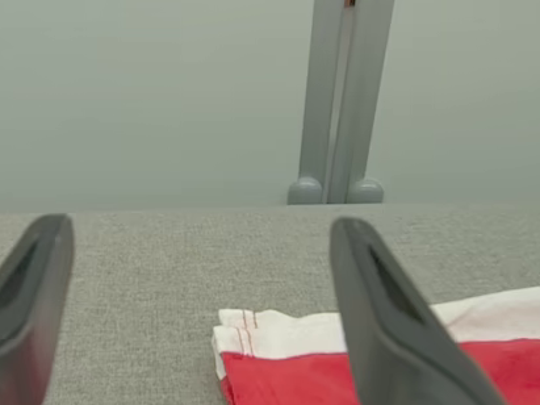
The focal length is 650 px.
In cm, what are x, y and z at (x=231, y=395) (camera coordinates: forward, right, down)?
(25.4, -1.5, 7.6)

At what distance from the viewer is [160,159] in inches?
28.01

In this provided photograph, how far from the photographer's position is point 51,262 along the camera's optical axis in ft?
0.29

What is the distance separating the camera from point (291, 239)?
38.8cm

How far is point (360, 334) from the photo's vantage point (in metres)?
0.09

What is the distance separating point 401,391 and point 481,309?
0.752 ft

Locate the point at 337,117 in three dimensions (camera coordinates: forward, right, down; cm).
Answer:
(72.0, 7.1, -9.3)

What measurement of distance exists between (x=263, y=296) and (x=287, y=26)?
406 mm

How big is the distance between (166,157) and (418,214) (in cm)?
35.0

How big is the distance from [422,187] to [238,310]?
51.9 centimetres

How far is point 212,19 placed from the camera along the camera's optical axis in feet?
2.12

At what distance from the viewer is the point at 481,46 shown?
70.0cm

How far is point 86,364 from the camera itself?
27.4 cm

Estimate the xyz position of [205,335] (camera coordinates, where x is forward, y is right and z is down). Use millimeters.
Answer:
(298, -30, 62)

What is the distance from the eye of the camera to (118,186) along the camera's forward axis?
71.7 centimetres

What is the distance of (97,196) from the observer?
719 millimetres

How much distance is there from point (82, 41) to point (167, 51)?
8.8 cm
